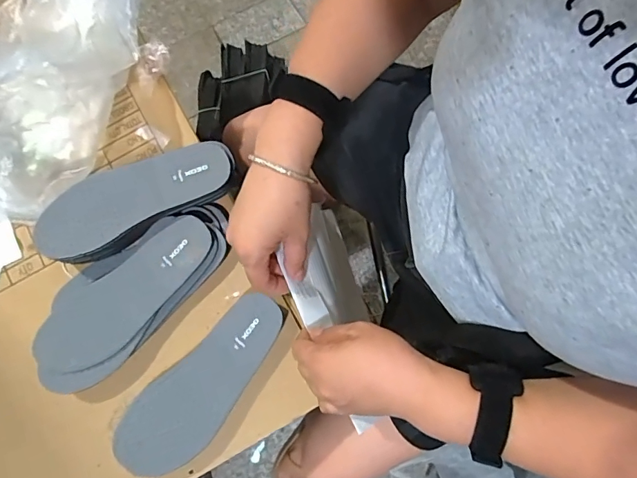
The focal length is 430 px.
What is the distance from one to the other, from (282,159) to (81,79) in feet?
0.751

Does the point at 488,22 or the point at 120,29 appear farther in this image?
the point at 120,29

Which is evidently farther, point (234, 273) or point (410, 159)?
point (234, 273)

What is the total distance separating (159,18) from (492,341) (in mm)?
1274

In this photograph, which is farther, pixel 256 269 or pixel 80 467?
pixel 80 467

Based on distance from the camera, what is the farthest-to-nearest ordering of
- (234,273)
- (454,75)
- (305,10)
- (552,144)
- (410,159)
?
(305,10) > (234,273) > (410,159) > (454,75) > (552,144)

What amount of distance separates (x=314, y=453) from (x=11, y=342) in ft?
1.208

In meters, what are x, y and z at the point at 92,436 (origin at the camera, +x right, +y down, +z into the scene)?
(-0.229, 0.200, 0.436)

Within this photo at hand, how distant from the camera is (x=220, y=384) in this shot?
16.49 inches

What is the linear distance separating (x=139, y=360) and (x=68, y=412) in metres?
0.088

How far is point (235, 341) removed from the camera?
0.424m

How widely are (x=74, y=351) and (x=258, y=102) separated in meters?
0.668

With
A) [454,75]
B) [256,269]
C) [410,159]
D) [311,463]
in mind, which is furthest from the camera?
[311,463]

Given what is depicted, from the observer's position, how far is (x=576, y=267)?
20.6 centimetres

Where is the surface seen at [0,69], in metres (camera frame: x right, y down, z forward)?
(-0.263, -0.140, 0.356)

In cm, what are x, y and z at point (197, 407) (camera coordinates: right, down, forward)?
(-11.6, 16.2, 41.4)

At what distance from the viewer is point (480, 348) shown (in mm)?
358

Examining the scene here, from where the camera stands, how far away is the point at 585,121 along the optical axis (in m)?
0.194

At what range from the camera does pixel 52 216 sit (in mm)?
428

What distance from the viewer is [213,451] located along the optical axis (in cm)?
42.5

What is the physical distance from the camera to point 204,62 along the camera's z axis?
3.988 feet

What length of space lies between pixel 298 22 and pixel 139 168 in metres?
0.951

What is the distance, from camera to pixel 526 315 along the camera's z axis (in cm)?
24.8
